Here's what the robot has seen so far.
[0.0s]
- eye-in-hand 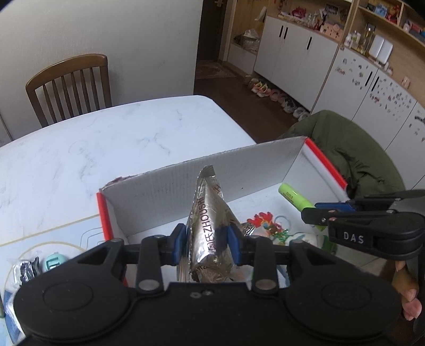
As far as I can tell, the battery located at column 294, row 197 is twenty-three centimetres from the camera.
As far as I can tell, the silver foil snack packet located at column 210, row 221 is fourteen centimetres from the camera.
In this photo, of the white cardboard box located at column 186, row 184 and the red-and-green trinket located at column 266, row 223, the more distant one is the red-and-green trinket.
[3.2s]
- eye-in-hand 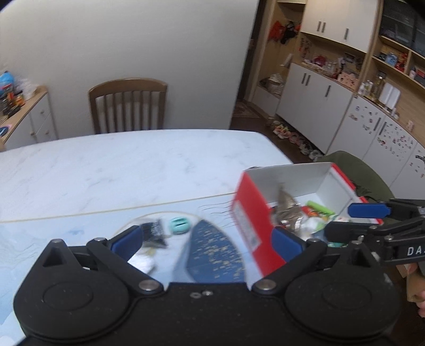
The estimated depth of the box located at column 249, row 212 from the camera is thirty-three centimetres.
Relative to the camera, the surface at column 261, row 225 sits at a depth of thirty centimetres.
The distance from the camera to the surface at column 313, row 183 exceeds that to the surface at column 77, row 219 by fourteen centimetres.
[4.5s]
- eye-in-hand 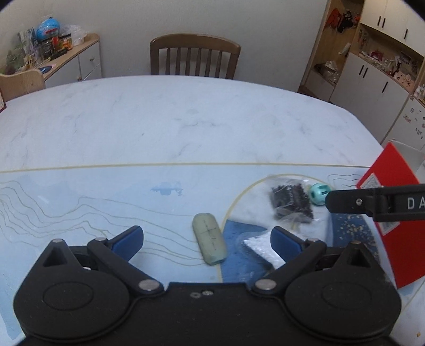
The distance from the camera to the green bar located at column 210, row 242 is eighteen centimetres.
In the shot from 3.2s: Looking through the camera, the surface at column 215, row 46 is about one hundred three centimetres away.
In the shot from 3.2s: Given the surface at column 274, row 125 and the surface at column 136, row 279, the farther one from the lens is the surface at column 274, row 125.
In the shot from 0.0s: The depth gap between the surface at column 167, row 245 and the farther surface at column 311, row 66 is one hundred thirty-six centimetres.
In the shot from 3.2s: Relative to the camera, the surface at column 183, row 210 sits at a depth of thirty-nine centimetres.
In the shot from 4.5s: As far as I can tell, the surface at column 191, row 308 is five centimetres from the camera.
